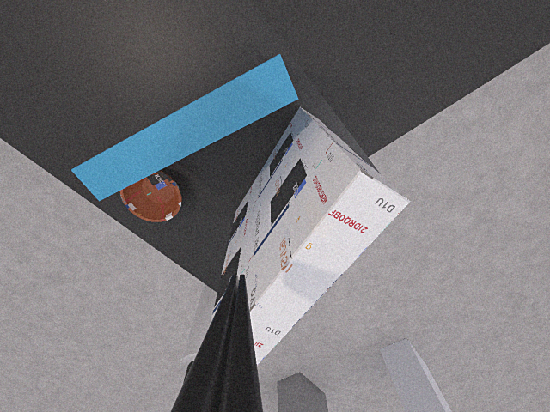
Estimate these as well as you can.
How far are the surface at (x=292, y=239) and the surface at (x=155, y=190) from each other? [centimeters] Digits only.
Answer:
29.5
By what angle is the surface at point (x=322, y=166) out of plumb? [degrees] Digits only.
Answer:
0
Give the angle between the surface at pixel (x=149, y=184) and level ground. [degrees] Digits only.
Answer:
0
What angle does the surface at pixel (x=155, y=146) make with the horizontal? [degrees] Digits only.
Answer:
0
